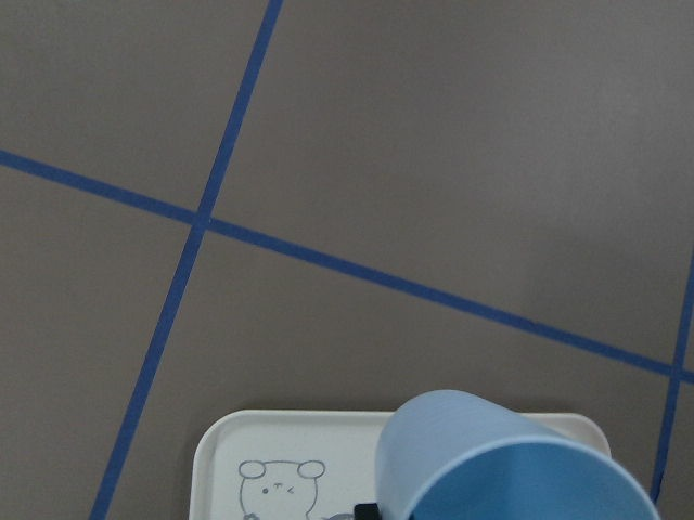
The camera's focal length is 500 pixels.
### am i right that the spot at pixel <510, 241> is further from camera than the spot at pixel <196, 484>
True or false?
true

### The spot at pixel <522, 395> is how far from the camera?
38.8 cm

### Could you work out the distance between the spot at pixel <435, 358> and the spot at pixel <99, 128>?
29.6 cm

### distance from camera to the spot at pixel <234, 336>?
35.8 cm

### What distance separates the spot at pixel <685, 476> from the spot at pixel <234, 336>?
37.5 cm

